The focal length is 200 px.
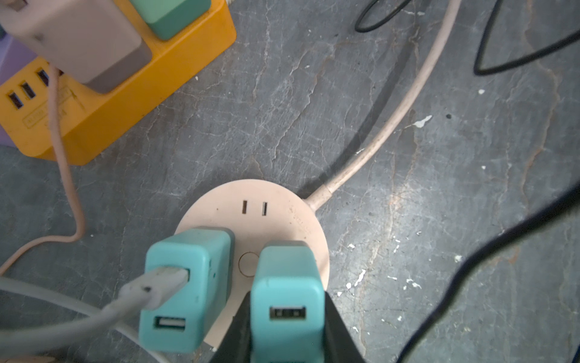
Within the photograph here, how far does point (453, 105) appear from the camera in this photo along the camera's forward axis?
16.3 centimetres

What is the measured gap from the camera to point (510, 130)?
6.44 inches

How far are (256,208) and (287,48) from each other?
0.12m

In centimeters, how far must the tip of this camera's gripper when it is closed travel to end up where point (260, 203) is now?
5.4

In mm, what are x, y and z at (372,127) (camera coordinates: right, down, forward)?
(67, -42, 161)

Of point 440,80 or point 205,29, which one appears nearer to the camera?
point 205,29

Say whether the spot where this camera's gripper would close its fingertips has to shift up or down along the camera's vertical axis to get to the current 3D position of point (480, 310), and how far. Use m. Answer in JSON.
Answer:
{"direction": "down", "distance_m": 0.040}

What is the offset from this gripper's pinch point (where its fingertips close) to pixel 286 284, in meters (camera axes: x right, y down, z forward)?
(0.000, -0.020, -0.026)

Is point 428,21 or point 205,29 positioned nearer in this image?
point 205,29

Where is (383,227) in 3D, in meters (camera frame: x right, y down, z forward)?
(0.074, 0.031, 0.157)

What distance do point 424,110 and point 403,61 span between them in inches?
1.64

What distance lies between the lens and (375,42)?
16.5 cm

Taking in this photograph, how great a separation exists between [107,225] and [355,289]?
7.63 inches

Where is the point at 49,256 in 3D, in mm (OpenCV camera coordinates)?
(-178, 50, 151)

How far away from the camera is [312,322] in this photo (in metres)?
0.07

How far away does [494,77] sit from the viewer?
16.5cm

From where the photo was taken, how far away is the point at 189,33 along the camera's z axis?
13.0 cm

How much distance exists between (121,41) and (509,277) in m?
0.30

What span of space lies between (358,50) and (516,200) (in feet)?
0.55

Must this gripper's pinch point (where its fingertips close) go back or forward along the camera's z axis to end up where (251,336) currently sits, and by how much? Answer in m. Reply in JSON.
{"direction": "back", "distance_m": 0.023}

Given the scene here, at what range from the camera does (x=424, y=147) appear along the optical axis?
161 mm

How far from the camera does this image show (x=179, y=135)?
6.20 inches

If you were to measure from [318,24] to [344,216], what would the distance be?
0.15 metres

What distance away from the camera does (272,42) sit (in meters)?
0.16
